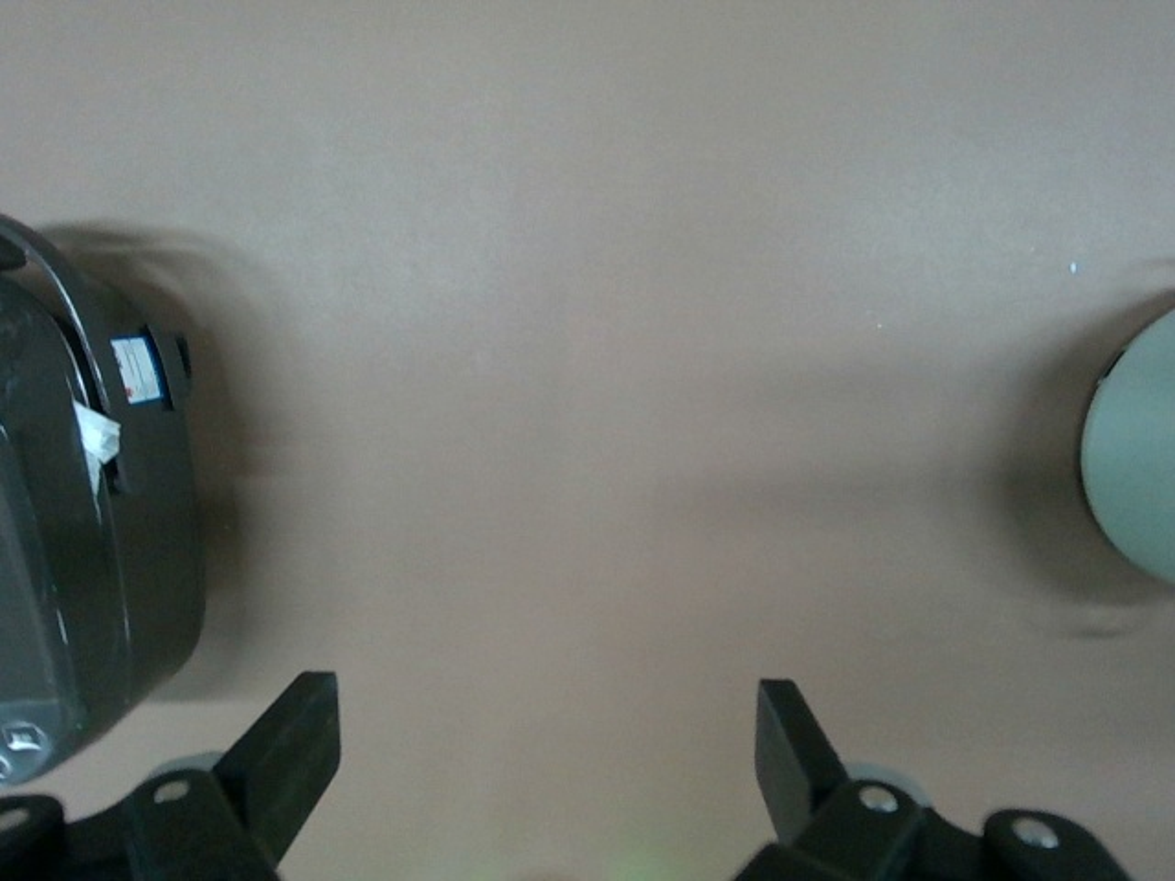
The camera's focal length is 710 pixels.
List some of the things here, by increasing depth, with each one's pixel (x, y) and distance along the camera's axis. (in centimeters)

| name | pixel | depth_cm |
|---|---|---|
| black plastic case | [101, 586] | 46.8 |
| light green round container | [1128, 457] | 52.1 |

